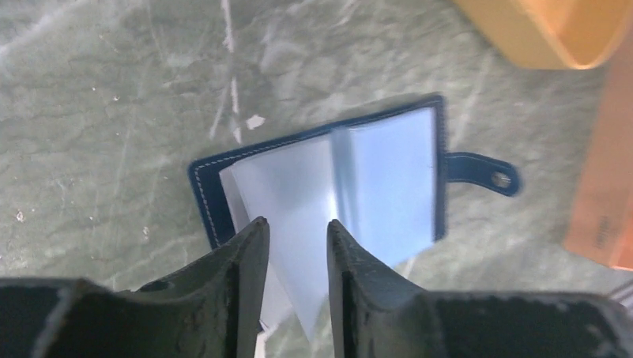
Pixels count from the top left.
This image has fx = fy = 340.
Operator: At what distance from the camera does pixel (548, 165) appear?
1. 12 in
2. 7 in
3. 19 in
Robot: 1.
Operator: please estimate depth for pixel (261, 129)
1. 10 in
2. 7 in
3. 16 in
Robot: 2.
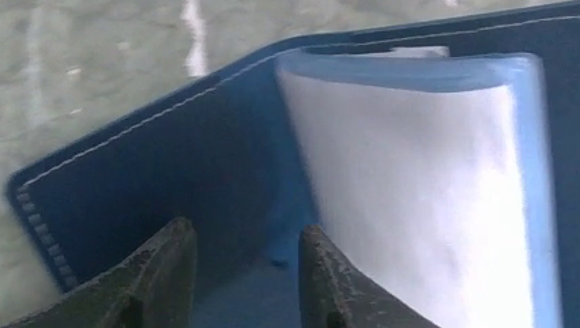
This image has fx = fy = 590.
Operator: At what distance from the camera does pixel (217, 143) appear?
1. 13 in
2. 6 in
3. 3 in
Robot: 2.
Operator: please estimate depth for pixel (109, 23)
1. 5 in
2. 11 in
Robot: 1.
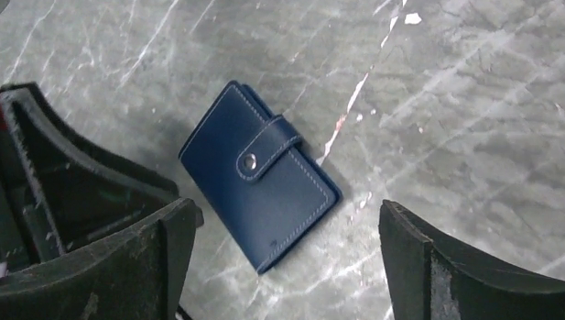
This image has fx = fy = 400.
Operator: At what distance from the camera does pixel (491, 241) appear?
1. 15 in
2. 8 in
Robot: 2.
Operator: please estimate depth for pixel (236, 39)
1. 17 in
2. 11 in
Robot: 2.
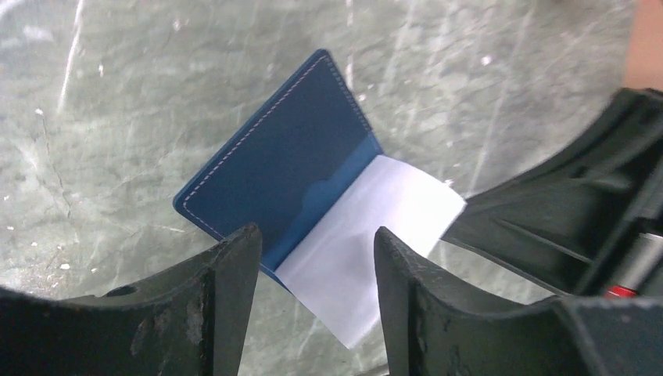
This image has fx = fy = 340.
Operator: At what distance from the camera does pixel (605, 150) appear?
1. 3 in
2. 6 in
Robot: 2.
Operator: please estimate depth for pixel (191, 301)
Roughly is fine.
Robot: 3 in.
